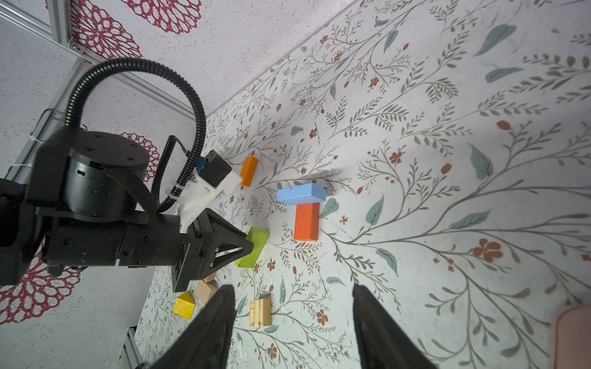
Prompt: Need depth of pixel (62, 118) from the camera. [centimeters] Roughly is fine. Spell it out.
Response: fifty-seven centimetres

Prompt: i need the depth for pixel (250, 337)
[centimeters] Roughly is fine. Spell it out.
Response: twenty-nine centimetres

Prompt: From this vantage point, how far off is pixel (309, 211), in centimeters? Roughly is fine. Spell it out.
Response: twenty-seven centimetres

Prompt: Range to pixel (386, 221), in centimeters? Roughly is fine. Spell it out.
Response: twenty-one centimetres

